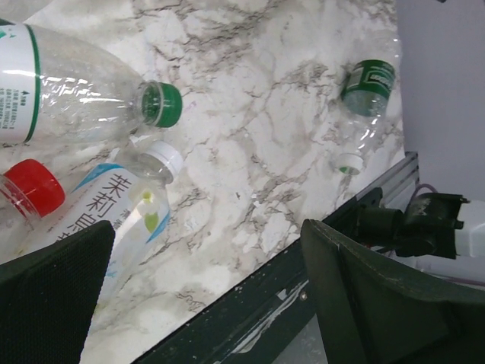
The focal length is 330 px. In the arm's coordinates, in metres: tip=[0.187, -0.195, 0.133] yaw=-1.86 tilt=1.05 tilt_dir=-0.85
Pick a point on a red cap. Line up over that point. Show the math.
Red cap: pixel (30, 175)
Spot straight below the gripper: (133, 212)
Error right in the picture ≈ -0.051 m
Error up in the picture ≈ 0.023 m
Picture right, in the arm's axes = (cos(yaw), sin(yaw)) = (cos(-1.86), sin(-1.86)) = (-0.285, -0.958)
Picture up, in the arm's axes = (-sin(yaw), cos(yaw)) = (0.958, -0.285)
Move = error right · picture right + error up · picture up = -0.051 · (-0.285, -0.958) + 0.023 · (0.958, -0.285) = (0.037, 0.042) m
Goal = tip + move = (0.187, -0.195) + (0.037, 0.042) = (0.224, -0.153) m
Distance to move = √(0.037² + 0.042²) = 0.056 m
Lined up before moving (within 0.02 m)? 0.056 ≥ 0.02, so no
